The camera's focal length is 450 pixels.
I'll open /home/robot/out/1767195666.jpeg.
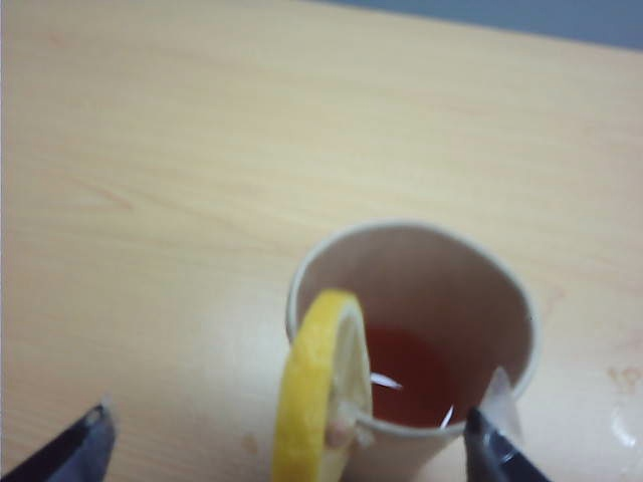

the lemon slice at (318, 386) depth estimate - 4 in.
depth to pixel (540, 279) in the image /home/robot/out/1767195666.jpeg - 11 in.
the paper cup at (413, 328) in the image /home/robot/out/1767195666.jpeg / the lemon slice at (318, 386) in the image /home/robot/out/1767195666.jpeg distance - 4 in.
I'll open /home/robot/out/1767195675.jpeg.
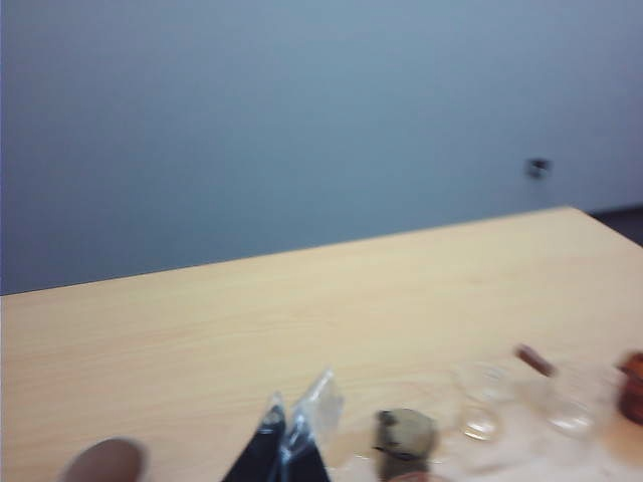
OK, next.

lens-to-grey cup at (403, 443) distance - 18 in.
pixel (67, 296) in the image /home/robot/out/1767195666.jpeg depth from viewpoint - 9 in.
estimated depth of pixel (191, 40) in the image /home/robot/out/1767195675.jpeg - 61 in.
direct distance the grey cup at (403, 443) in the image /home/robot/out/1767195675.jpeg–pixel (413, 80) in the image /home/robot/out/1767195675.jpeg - 64 in.
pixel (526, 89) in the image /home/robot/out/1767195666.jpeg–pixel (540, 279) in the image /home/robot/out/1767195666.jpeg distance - 9 in.
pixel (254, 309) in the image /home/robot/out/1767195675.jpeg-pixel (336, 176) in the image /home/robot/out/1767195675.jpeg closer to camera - Pixel (254, 309) in the image /home/robot/out/1767195675.jpeg.
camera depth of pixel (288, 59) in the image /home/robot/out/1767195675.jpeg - 65 in.
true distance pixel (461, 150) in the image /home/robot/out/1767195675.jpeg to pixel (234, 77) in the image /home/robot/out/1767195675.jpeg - 41 in.
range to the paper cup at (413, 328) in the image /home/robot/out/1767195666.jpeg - 7 in.
